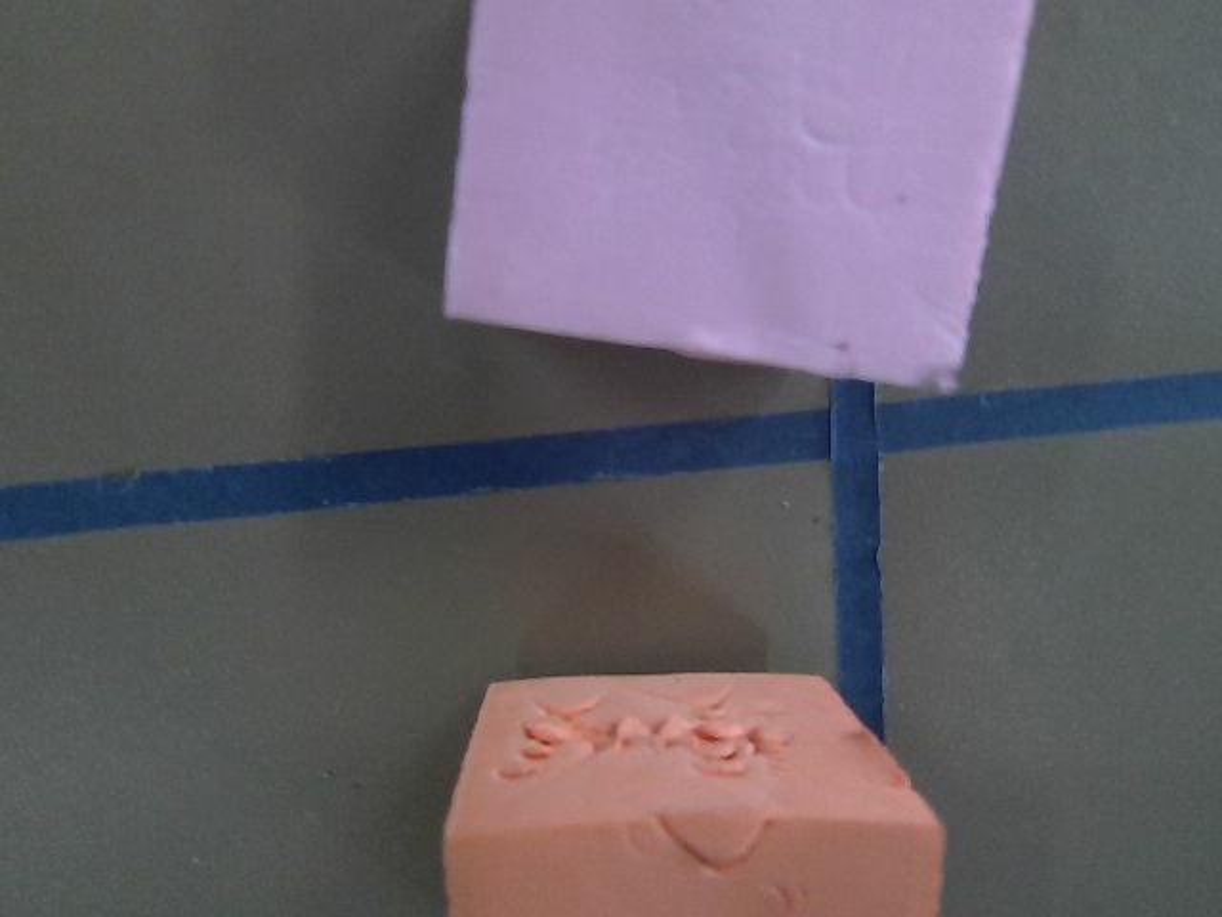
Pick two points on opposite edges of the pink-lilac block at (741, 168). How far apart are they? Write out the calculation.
Real size ≈ 6.3 cm
Edges: (460, 139), (996, 196)
Size in pixels = √((996 - 460)² + (196 - 139)²) = 539 px
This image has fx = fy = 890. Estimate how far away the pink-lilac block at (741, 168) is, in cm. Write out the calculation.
Depth = focal length × real size / size in pixels = 890 × 6.3 / 539 = 10.4 cm
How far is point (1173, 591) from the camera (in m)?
0.18
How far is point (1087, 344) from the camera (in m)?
0.17
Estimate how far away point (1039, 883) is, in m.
0.20
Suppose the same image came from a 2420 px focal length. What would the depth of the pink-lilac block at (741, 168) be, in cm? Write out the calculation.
Depth = focal length × real size / size in pixels = 2420 × 6.3 / 539 = 28.3 cm
